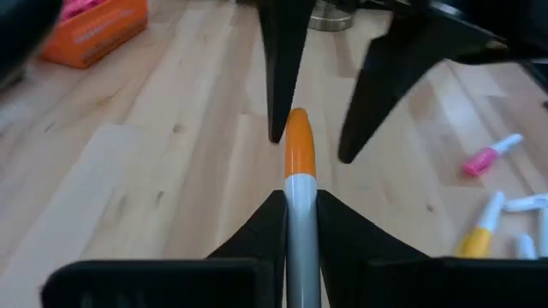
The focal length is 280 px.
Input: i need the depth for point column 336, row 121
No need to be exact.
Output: about 11 inches
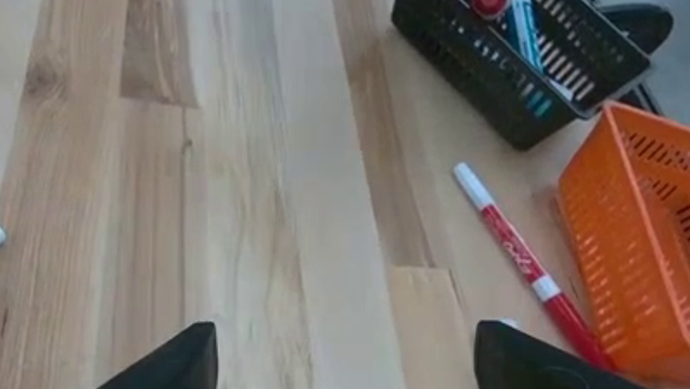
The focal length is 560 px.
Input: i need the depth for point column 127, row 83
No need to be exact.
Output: about 11 inches
